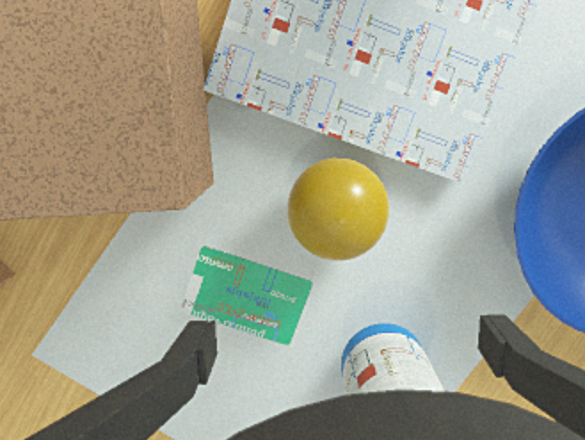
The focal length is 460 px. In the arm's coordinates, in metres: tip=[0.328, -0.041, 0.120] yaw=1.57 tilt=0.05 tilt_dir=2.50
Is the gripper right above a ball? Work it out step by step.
Ball: at (338, 209)
Where the gripper would land: (324, 226)
Gap right in the picture ≈ 0.008 m
Gap up in the picture ≈ 0.010 m
Picture right, in the arm's axes = (cos(yaw), sin(yaw)) = (cos(1.57), sin(1.57)) = (0.001, 1.000)
Picture up, in the arm's axes = (-sin(yaw), cos(yaw)) = (-1.000, 0.001)
Move = gap right × picture right + gap up × picture up = 0.008 × (0.001, 1.000) + 0.010 × (-1.000, 0.001) = (-0.010, 0.008) m
Goal = tip + move = (0.328, -0.041) + (-0.010, 0.008) = (0.318, -0.033) m
Length of the move = √((-0.010)² + 0.008²) = 0.013 m
Lined up (within 0.02 m)? 0.013 < 0.02, so yes
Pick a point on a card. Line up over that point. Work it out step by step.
Card: at (246, 296)
Where the gripper would land: (324, 226)
Gap right in the picture ≈ -0.055 m
Gap up in the picture ≈ -0.069 m
Picture right, in the arm's axes = (cos(yaw), sin(yaw)) = (cos(1.57), sin(1.57)) = (0.001, 1.000)
Picture up, in the arm's axes = (-sin(yaw), cos(yaw)) = (-1.000, 0.001)
Move = gap right × picture right + gap up × picture up = -0.055 × (0.001, 1.000) + (-0.069) × (-1.000, 0.001) = (0.069, -0.055) m
Goal = tip + move = (0.328, -0.041) + (0.069, -0.055) = (0.397, -0.096) m
Length of the move = √(0.069² + (-0.055)²) = 0.088 m
Lined up already (within 0.02 m)? 0.088 ≥ 0.02, so no
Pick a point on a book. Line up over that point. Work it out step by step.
Book: at (367, 40)
Where the gripper would land: (324, 226)
Gap right in the picture ≈ 0.031 m
Gap up in the picture ≈ 0.112 m
Picture right, in the arm's axes = (cos(yaw), sin(yaw)) = (cos(1.57), sin(1.57)) = (0.001, 1.000)
Picture up, in the arm's axes = (-sin(yaw), cos(yaw)) = (-1.000, 0.001)
Move = gap right × picture right + gap up × picture up = 0.031 × (0.001, 1.000) + 0.112 × (-1.000, 0.001) = (-0.112, 0.031) m
Goal = tip + move = (0.328, -0.041) + (-0.112, 0.031) = (0.216, -0.010) m
Length of the move = √((-0.112)² + 0.031²) = 0.116 m
Lined up already (within 0.02 m)? 0.116 ≥ 0.02, so no
